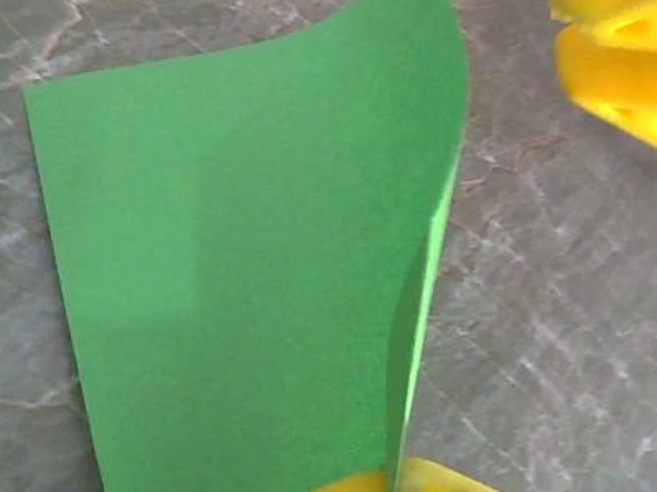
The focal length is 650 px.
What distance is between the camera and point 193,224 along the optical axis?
14.5 centimetres

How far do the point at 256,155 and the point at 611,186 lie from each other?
128 millimetres

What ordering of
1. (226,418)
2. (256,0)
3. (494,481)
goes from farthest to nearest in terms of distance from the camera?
(256,0), (494,481), (226,418)

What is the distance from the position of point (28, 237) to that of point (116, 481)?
0.050 metres

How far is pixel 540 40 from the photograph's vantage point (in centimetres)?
23.3

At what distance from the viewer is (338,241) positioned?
0.523 ft

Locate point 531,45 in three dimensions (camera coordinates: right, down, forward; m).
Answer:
(0.073, -0.073, 0.229)

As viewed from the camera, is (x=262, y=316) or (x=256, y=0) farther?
(x=256, y=0)

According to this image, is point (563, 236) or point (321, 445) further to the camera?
point (563, 236)

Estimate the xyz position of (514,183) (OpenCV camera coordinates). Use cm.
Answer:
(5.7, -1.9, 19.6)

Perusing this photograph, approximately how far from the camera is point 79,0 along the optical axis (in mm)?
159

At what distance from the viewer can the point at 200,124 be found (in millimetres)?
157

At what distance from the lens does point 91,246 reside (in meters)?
0.136

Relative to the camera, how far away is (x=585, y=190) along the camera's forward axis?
20.9 centimetres

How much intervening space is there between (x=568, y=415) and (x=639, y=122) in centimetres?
8.1

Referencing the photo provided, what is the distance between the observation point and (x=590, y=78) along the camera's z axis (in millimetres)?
130

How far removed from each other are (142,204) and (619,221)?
6.05 inches

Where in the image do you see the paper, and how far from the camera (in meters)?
(252, 273), 0.146 meters
